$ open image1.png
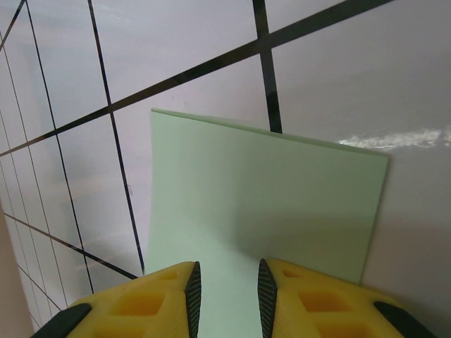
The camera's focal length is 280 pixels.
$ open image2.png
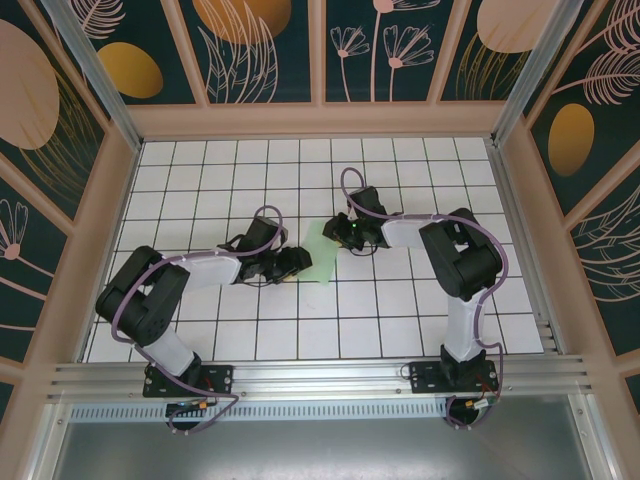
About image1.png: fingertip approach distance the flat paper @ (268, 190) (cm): 0.7
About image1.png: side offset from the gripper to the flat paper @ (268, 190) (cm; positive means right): 1.1
